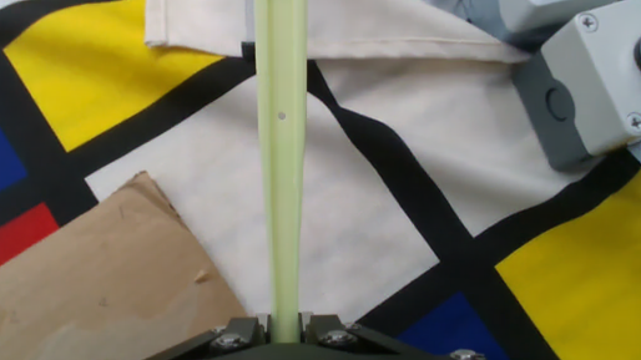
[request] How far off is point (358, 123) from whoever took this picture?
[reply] Roughly 35.2 centimetres.
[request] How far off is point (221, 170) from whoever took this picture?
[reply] Roughly 34.3 centimetres.
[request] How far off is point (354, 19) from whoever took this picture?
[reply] Roughly 34.3 centimetres.
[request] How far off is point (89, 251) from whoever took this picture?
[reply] Roughly 32.0 centimetres.
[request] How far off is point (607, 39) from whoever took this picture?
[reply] Roughly 30.1 centimetres.
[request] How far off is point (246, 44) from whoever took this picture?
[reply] Roughly 34.6 centimetres.
